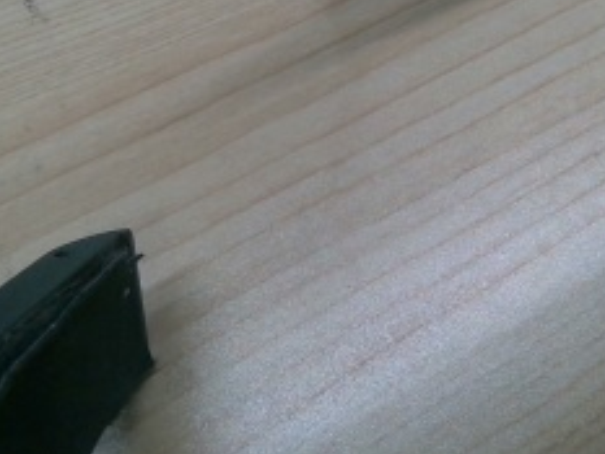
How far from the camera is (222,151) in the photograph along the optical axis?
0.386 feet

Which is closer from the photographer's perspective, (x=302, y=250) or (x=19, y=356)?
(x=19, y=356)

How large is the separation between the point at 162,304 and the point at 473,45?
0.086 meters

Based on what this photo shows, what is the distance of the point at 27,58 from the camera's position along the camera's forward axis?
0.438 ft

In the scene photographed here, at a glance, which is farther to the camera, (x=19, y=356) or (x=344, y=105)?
(x=344, y=105)

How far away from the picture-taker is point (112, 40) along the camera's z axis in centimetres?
13.3

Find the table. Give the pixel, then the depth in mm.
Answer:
[393,141], 114 mm

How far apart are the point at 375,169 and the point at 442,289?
0.091 feet

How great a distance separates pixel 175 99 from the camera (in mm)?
125

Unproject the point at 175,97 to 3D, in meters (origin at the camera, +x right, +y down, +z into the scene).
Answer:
(-0.027, -0.028, 0.125)

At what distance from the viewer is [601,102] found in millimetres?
113

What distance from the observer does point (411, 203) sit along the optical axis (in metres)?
0.108

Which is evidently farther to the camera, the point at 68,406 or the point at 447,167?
the point at 447,167

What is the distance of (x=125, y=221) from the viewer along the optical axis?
0.113 meters

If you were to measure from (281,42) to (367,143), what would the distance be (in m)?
0.034

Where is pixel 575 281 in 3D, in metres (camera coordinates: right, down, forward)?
(0.050, 0.010, 0.098)

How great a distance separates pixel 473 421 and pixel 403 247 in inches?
1.29

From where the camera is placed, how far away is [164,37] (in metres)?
0.132
